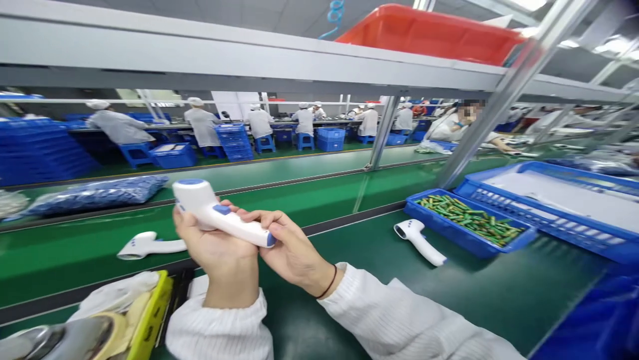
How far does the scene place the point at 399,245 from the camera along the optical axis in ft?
1.391

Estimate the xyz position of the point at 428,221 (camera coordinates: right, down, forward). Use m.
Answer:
(0.341, 0.156, 0.458)

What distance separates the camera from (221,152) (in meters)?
3.309

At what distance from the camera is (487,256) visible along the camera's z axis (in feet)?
1.186

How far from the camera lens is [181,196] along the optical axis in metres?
0.190

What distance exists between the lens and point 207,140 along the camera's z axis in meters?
3.477

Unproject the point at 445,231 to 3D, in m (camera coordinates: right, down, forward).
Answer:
(0.363, 0.179, 0.424)

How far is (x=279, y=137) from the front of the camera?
15.845 ft

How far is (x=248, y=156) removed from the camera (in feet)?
10.908

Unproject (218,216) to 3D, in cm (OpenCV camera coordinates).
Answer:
(-12.0, 5.9, 19.7)

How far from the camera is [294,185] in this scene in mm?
656

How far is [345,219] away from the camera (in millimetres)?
502
